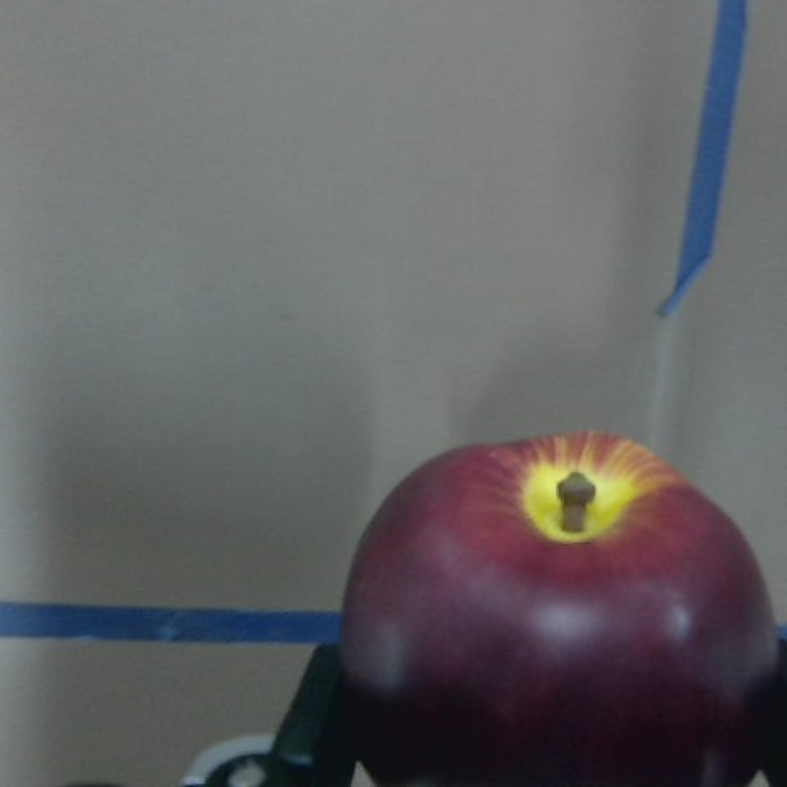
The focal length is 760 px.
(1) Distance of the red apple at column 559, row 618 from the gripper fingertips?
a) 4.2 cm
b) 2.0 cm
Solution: a)
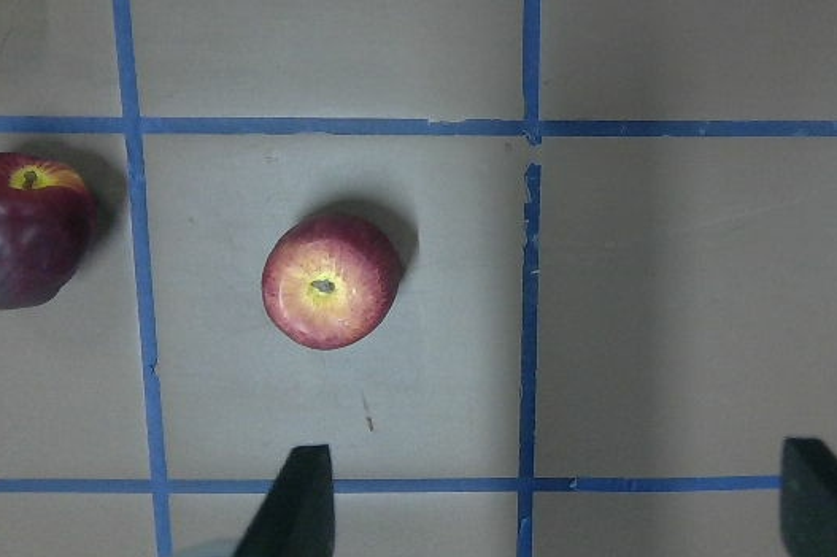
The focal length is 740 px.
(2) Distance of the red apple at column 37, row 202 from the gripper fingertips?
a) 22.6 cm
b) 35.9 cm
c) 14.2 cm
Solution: b)
